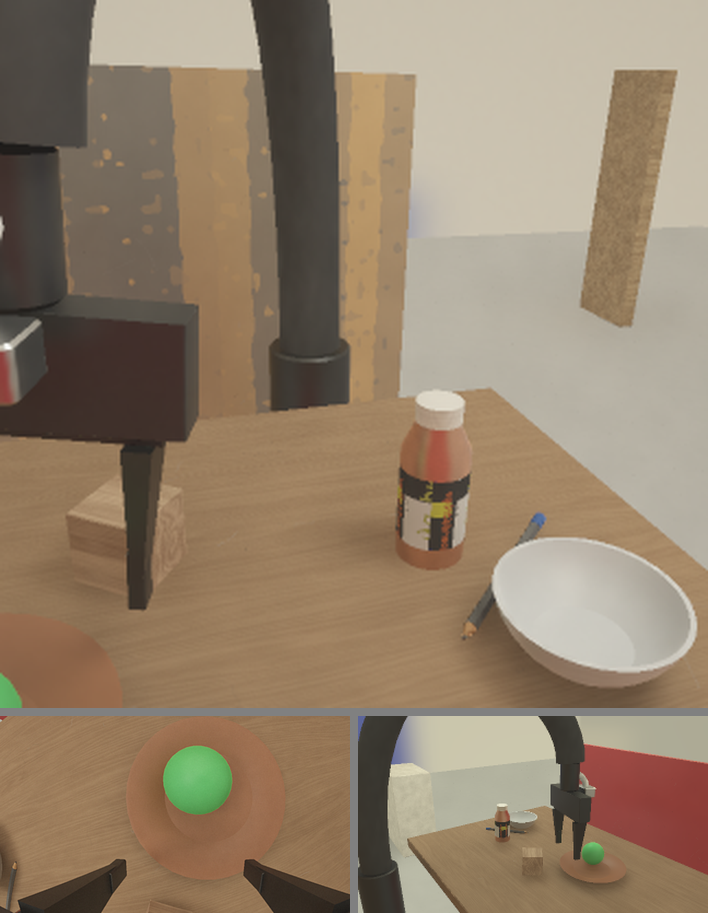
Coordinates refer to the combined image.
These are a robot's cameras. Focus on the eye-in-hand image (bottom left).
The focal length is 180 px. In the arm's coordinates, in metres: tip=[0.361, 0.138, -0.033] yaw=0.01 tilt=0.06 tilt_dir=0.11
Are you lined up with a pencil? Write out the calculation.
Pencil: at (11, 885)
Spot straight below the gripper: (182, 857)
Offset right in the image ≈ -0.241 m
Offset up in the image ≈ -0.062 m
Image right, in the arm's axes = (cos(yaw), sin(yaw)) = (cos(0.01), sin(0.01)) = (1.000, 0.010)
Image up, in the arm's axes = (-sin(yaw), cos(yaw)) = (-0.010, 1.000)
Move = offset right · image right + offset up · image up = -0.241 · (1.000, 0.010) + (-0.062) · (-0.010, 1.000) = (-0.240, -0.064) m
New position = tip + move = (0.361, 0.138) + (-0.240, -0.064) = (0.121, 0.074) m
Distance to move = √((-0.240)² + (-0.064)²) = 0.248 m
Lined up (within 0.02 m)? 0.248 ≥ 0.02, so no
